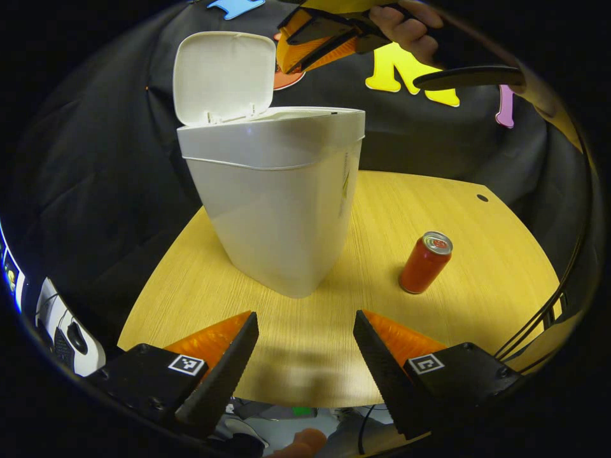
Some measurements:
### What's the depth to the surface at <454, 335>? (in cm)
The camera sees the surface at <454, 335> at a depth of 22.1cm.

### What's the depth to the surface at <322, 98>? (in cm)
The camera sees the surface at <322, 98> at a depth of 46.4cm.

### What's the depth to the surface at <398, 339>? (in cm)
The camera sees the surface at <398, 339> at a depth of 9.4cm.

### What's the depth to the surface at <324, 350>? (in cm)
The camera sees the surface at <324, 350> at a depth of 23.7cm.

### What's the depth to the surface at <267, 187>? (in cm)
The camera sees the surface at <267, 187> at a depth of 16.8cm.

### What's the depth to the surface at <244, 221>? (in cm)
The camera sees the surface at <244, 221> at a depth of 22.4cm.

